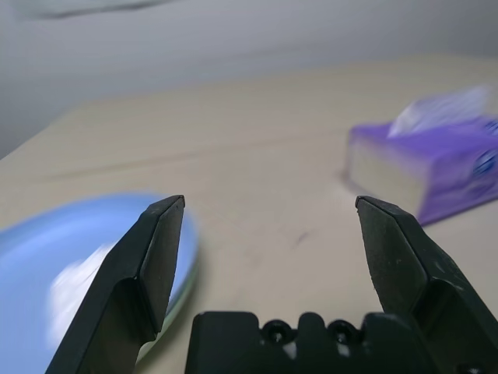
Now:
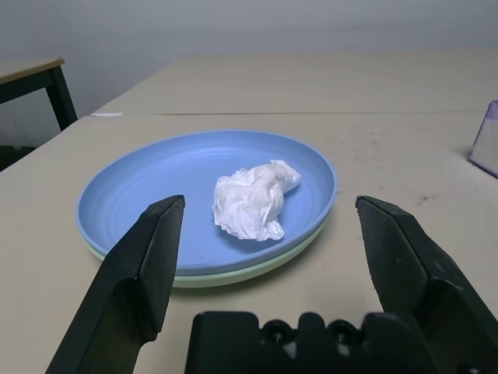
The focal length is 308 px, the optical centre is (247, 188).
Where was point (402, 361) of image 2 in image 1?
on the gripper
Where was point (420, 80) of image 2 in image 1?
[308, 102]
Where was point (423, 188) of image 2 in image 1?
[299, 224]
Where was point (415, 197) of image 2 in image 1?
[291, 236]
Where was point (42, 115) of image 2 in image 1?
out of view
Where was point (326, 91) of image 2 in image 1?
[220, 126]
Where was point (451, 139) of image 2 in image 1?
[330, 162]
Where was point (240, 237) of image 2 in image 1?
hidden
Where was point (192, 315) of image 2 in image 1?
out of view
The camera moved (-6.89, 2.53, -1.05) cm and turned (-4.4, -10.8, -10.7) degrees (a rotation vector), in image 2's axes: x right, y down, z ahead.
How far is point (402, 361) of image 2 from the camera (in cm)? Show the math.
Same point in image 1: it moves with the camera, so can't triangulate
Depth ≈ 5.6 cm
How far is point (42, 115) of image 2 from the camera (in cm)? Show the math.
Same point in image 1: out of view, so can't triangulate
Depth ≈ 178.0 cm
